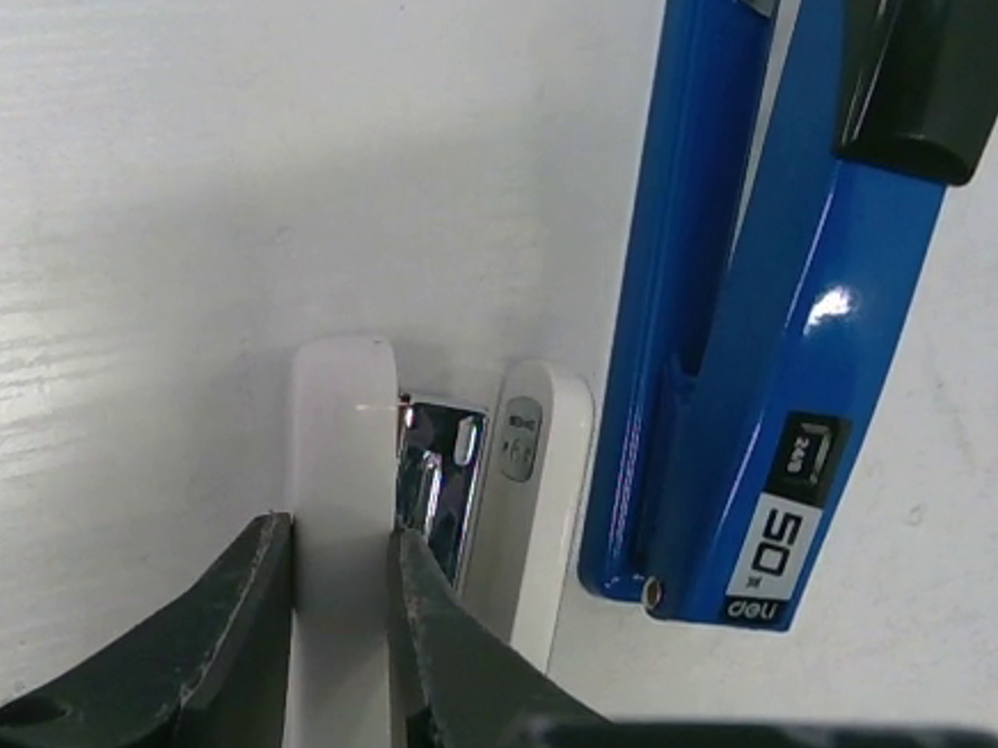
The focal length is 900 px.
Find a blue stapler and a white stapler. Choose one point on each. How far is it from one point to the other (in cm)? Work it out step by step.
Blue stapler: pixel (740, 339), depth ≈ 15.1 cm
White stapler: pixel (339, 396), depth ≈ 13.9 cm
Offset in the image plane ≈ 6.8 cm
Depth offset = 15.1 - 13.9 = 1.2 cm
Total distance = √(offset in the image plane² + depth offset²) = √(6.8² + 1.2²) = 6.9 cm
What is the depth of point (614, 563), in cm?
18.0
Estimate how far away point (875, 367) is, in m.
0.146
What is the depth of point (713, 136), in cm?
16.7
